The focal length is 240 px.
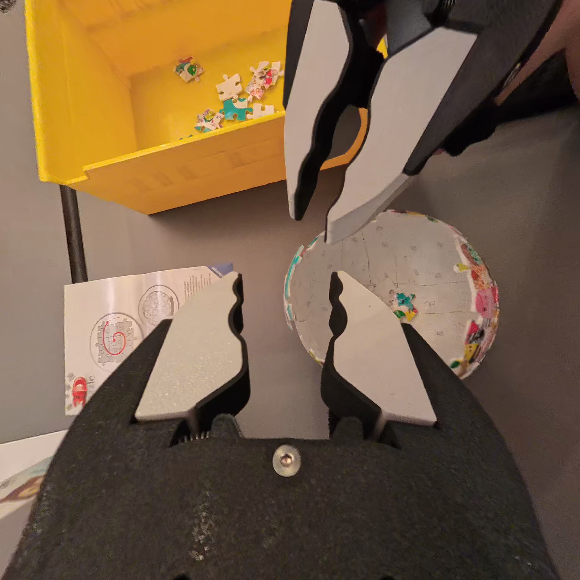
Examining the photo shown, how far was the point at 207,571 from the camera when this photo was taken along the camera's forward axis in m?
0.037

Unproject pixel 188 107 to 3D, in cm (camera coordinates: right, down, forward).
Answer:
(-12.2, -21.9, 29.1)

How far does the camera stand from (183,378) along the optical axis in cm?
6.9

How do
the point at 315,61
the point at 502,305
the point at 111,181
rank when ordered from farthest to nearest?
the point at 502,305
the point at 111,181
the point at 315,61

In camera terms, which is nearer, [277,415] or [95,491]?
[95,491]

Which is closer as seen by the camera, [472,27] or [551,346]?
[472,27]

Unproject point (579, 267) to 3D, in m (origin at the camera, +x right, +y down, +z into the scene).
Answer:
(0.269, -0.021, 0.226)

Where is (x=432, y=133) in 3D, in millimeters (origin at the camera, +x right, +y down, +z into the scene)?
(52, -57, 89)

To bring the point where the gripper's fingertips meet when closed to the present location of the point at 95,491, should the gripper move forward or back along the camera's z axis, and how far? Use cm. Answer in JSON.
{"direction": "back", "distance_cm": 9.6}

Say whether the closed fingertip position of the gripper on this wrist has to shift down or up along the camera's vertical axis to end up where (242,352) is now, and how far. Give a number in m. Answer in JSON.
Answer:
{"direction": "down", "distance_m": 0.029}

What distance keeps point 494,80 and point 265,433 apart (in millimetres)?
285

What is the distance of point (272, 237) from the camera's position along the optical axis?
266mm

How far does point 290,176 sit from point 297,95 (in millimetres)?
36

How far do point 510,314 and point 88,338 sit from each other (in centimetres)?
44.2

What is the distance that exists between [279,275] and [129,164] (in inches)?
6.17

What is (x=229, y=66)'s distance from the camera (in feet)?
0.950

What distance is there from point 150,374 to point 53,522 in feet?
0.105

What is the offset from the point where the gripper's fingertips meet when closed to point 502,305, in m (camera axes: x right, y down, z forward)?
(0.202, 0.024, 0.087)

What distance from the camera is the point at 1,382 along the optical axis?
0.947 feet

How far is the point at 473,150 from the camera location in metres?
0.248

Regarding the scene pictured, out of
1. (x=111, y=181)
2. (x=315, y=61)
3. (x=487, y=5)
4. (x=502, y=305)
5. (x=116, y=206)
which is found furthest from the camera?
(x=116, y=206)

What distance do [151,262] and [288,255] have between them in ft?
0.521

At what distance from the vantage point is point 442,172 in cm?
25.0

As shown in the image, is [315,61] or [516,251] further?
[516,251]

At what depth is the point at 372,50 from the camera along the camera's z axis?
106 mm

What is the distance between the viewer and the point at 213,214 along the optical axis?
277 mm

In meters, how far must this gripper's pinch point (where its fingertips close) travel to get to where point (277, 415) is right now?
0.171
